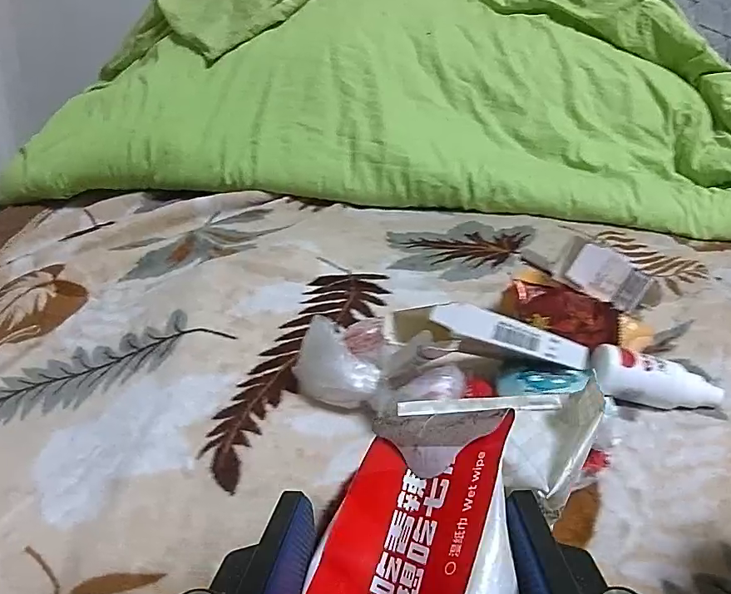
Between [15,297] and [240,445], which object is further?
[15,297]

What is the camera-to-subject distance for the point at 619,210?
531mm

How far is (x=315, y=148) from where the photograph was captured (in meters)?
0.561

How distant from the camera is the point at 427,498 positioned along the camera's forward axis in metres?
0.099

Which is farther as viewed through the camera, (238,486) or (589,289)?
(589,289)

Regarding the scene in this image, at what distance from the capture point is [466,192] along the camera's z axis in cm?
54.6

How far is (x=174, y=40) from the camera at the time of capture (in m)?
0.625

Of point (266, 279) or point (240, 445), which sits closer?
point (240, 445)

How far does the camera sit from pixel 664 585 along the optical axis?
0.531ft

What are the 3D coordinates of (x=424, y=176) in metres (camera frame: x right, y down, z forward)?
(0.062, -0.132, 0.546)

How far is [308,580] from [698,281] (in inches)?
17.11

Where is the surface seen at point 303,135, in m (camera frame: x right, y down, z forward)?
(-0.072, -0.186, 0.564)

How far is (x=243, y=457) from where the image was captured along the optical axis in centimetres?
23.6

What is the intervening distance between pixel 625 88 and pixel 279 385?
641 mm

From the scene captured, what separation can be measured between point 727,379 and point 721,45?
2.617 ft

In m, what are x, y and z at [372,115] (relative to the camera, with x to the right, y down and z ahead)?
(0.005, -0.211, 0.567)

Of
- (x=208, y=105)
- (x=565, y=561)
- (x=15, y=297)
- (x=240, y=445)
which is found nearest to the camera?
(x=565, y=561)

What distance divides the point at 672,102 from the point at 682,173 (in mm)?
111

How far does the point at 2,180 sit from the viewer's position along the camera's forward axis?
23.30 inches

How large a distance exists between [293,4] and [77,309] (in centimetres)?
47.7

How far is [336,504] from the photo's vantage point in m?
0.205

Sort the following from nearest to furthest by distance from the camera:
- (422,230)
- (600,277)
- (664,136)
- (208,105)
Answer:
1. (600,277)
2. (422,230)
3. (208,105)
4. (664,136)

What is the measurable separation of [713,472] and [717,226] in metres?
0.441
